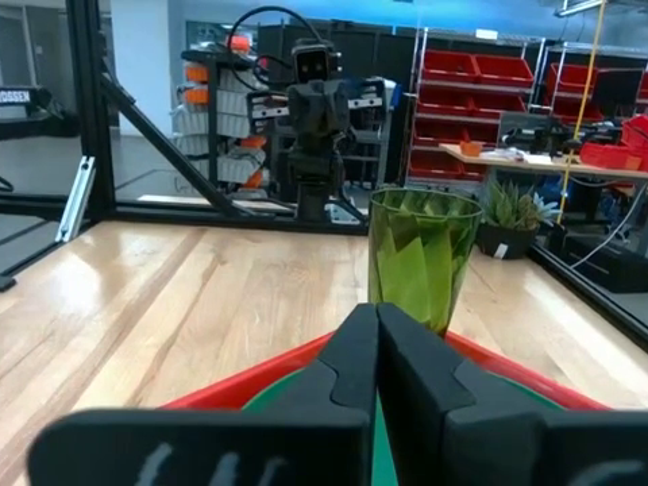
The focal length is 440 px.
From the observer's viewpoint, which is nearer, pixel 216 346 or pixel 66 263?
pixel 216 346

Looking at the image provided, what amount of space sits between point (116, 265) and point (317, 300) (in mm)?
273

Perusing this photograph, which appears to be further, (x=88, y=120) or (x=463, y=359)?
(x=88, y=120)

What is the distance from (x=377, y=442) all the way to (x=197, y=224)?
53.4cm

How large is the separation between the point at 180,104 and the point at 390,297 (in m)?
2.63

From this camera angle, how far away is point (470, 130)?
3.70m

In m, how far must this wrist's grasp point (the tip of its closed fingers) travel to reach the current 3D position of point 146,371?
0.32

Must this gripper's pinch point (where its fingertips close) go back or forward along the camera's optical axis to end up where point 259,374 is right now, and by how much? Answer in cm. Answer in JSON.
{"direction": "forward", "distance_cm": 23.5}

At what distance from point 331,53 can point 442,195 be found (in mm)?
308

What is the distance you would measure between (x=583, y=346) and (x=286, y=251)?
402 mm

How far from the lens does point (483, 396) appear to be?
6.0 centimetres

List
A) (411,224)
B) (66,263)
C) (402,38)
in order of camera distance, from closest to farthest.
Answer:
(411,224) → (66,263) → (402,38)

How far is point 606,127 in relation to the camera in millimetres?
3125

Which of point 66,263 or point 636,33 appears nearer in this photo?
point 66,263

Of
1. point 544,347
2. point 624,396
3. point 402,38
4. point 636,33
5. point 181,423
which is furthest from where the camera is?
point 636,33

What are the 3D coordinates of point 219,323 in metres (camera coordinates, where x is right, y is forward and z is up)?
(-0.108, 0.451, -0.083)

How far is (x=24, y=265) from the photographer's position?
1.803ft

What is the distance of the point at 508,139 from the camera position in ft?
8.65

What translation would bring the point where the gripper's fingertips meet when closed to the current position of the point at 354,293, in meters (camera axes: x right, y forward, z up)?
(0.026, 0.430, -0.044)

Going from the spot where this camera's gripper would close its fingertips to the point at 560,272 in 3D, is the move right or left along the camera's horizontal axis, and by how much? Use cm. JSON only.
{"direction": "right", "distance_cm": 33.0}

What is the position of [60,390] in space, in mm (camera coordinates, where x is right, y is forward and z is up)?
(-207, 340, -116)

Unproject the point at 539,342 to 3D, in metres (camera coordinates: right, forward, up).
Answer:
(0.228, 0.455, -0.105)

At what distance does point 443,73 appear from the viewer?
3.58 metres

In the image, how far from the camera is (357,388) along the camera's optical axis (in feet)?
0.20

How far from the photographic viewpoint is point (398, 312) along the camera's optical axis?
3.83 inches

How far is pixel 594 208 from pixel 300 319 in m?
3.81

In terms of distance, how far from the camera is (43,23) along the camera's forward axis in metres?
4.54
